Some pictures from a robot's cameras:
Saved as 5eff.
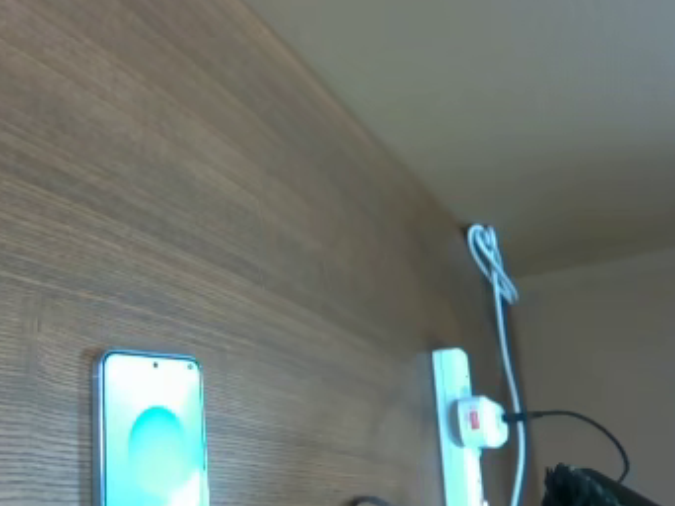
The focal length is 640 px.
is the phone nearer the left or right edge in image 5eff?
left

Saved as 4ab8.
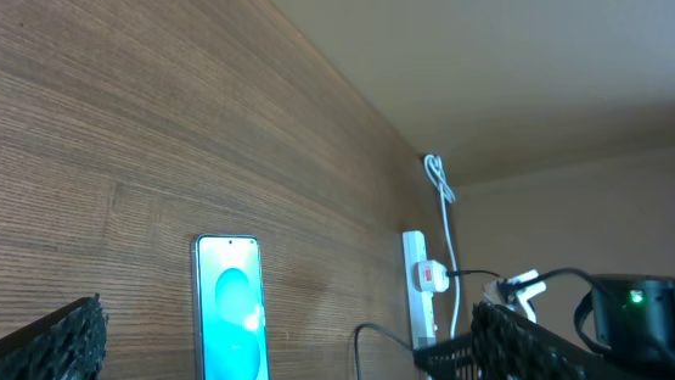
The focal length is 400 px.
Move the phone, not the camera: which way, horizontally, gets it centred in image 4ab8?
right

